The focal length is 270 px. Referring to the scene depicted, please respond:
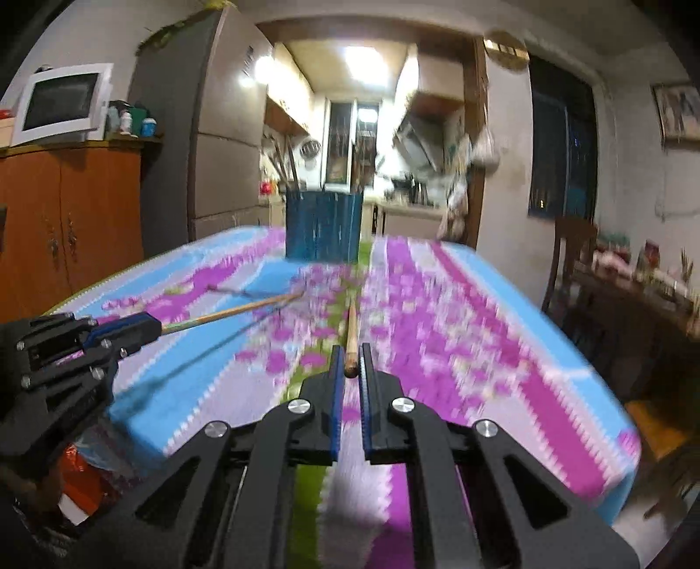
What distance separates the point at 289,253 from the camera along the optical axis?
532 mm

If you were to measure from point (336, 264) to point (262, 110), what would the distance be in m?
1.30

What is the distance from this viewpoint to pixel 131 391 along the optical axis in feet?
0.51

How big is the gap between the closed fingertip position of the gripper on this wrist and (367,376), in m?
0.03

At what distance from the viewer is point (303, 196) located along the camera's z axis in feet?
1.57

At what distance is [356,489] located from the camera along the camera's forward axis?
0.397 ft

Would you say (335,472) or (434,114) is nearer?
(335,472)

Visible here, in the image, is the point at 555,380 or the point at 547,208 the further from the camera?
the point at 547,208

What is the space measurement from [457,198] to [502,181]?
0.33 metres

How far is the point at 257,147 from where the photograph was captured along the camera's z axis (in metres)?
1.30

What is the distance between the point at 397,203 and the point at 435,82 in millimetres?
1080

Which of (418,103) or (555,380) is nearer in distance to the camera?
(555,380)

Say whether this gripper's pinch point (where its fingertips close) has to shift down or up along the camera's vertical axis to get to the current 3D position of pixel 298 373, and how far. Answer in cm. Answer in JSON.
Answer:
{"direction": "down", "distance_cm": 3.5}

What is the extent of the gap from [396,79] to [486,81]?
5.934ft

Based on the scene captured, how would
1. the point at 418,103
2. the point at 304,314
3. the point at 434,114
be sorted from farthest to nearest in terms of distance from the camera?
the point at 434,114 > the point at 418,103 > the point at 304,314

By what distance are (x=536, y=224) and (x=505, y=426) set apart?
1.84 meters

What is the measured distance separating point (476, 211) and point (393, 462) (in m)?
1.71

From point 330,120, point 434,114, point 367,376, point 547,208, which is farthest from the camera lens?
point 330,120

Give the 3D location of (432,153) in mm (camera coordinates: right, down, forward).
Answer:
(750, -1274, 2206)

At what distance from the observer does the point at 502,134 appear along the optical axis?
4.233 ft

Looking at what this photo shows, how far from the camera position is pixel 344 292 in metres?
0.39

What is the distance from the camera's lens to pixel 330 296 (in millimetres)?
373

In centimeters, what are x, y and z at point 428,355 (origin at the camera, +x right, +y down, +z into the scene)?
(7.6, 6.5, 25.5)

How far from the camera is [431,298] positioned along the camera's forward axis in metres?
0.39

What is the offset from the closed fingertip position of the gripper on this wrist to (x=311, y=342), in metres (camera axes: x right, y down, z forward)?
(-0.042, 0.016, 0.137)

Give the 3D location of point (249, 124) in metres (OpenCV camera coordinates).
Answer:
(-0.535, -0.862, 1.131)

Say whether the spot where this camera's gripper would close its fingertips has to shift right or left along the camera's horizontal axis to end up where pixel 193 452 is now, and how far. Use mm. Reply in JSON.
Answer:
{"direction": "left", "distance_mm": 44}
